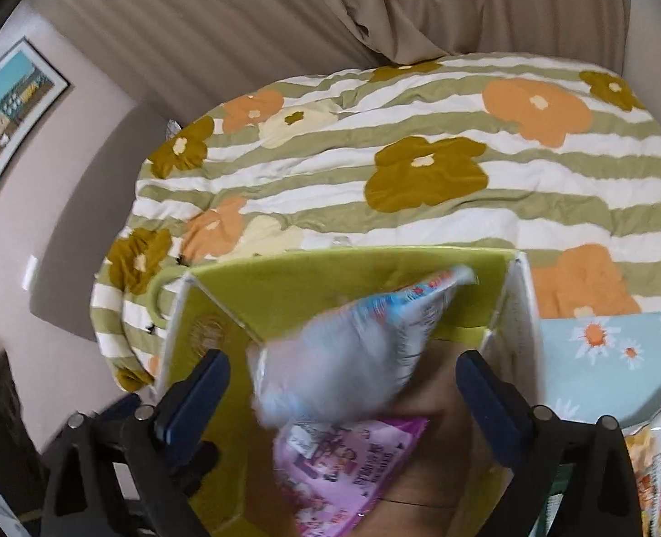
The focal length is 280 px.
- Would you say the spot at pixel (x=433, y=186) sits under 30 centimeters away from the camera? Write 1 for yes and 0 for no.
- 0
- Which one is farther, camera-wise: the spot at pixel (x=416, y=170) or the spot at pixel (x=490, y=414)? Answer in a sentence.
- Between the spot at pixel (x=416, y=170) and the spot at pixel (x=490, y=414), the more distant from the lens is the spot at pixel (x=416, y=170).
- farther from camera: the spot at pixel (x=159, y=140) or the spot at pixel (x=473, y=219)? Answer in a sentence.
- Of the two, the spot at pixel (x=159, y=140) and the spot at pixel (x=473, y=219), the farther is the spot at pixel (x=159, y=140).
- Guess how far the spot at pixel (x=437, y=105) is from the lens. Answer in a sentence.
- Seen from the camera, the spot at pixel (x=437, y=105) lies at a depth of 55.0 centimeters.
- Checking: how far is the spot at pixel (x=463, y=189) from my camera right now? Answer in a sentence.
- In camera coordinates, the spot at pixel (x=463, y=189) has a depth of 44.0 centimeters.
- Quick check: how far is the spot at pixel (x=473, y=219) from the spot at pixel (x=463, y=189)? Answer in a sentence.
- Taking depth into account, the spot at pixel (x=473, y=219) and the spot at pixel (x=463, y=189) are 6.3 centimeters apart.
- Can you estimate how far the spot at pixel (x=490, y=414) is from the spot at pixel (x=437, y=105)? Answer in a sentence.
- The estimated distance from the spot at pixel (x=490, y=414) to the spot at pixel (x=437, y=105) is 67.9 centimeters.
